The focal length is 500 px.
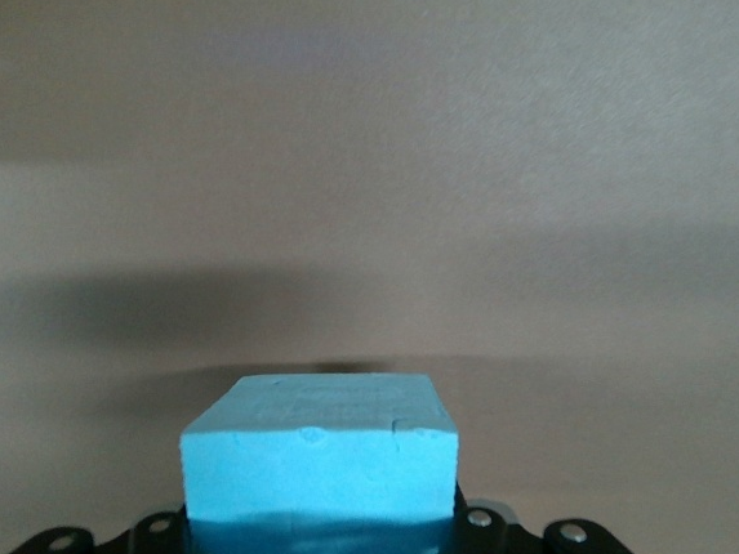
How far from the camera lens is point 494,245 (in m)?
0.196

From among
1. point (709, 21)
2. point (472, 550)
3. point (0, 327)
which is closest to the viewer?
point (472, 550)

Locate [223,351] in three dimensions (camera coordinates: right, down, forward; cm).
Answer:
(-6.0, 3.0, 20.3)

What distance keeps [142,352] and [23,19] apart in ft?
0.437

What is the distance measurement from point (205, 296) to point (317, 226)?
0.176 ft

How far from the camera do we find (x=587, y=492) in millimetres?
211

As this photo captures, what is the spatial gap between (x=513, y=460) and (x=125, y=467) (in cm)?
16.6

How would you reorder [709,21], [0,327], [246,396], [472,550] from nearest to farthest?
[472,550] < [246,396] < [709,21] < [0,327]

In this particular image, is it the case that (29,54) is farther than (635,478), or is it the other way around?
(635,478)

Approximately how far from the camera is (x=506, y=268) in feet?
0.646

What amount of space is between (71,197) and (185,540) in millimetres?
148

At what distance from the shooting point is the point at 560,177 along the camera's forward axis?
19.1 centimetres

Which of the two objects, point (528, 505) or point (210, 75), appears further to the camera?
point (528, 505)

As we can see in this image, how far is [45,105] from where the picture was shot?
7.52 inches

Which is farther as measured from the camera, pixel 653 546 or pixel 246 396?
pixel 653 546

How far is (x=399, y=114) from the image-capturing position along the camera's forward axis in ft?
0.620

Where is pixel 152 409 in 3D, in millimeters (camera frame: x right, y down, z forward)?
(-91, 56, 207)

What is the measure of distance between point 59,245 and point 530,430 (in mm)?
207

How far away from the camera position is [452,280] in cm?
19.8

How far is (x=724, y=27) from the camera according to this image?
0.182m

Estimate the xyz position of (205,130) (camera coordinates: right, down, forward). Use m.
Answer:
(-0.063, -0.056, 0.191)

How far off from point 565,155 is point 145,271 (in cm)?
17.0

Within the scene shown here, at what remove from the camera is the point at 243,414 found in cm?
12.3
